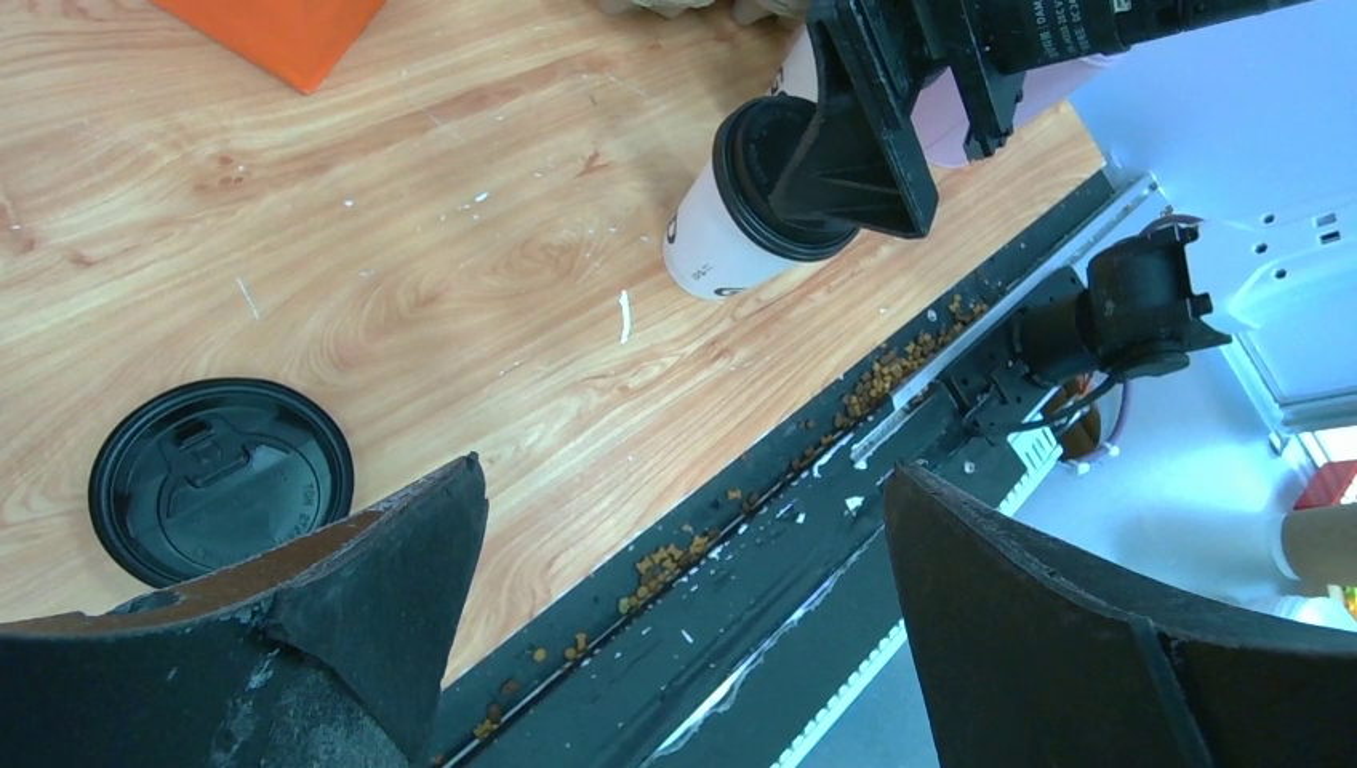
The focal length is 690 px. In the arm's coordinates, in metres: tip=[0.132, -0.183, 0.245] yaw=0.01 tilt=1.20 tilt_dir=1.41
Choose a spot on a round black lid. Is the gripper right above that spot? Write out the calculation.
Round black lid: at (223, 464)
Where the gripper would land: (499, 537)
Gap right in the image ~ -0.124 m
Gap up in the image ~ 0.024 m
Image right, in the arm's axes = (cos(yaw), sin(yaw)) = (cos(0.01), sin(0.01)) = (1.000, 0.010)
Image up, in the arm's axes = (-sin(yaw), cos(yaw)) = (-0.010, 1.000)
Move = gap right * image right + gap up * image up = -0.124 * (1.000, 0.010) + 0.024 * (-0.010, 1.000) = (-0.124, 0.023) m
Goal = tip + move = (0.132, -0.183) + (-0.124, 0.023) = (0.008, -0.160) m
Length of the move = sqrt((-0.124)**2 + 0.023**2) = 0.126 m
Lined up (within 0.02 m)? 0.126 >= 0.02, so no
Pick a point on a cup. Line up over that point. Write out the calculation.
Cup: at (732, 247)
Where the gripper would land: (499, 537)
Gap right in the image ~ 0.093 m
Gap up in the image ~ 0.146 m
Image right, in the arm's axes = (cos(yaw), sin(yaw)) = (cos(0.01), sin(0.01)) = (1.000, 0.010)
Image up, in the arm's axes = (-sin(yaw), cos(yaw)) = (-0.010, 1.000)
Move = gap right * image right + gap up * image up = 0.093 * (1.000, 0.010) + 0.146 * (-0.010, 1.000) = (0.092, 0.147) m
Goal = tip + move = (0.132, -0.183) + (0.092, 0.147) = (0.224, -0.036) m
Length of the move = sqrt(0.092**2 + 0.147**2) = 0.173 m
Lined up before moving (within 0.02 m)? 0.173 >= 0.02, so no
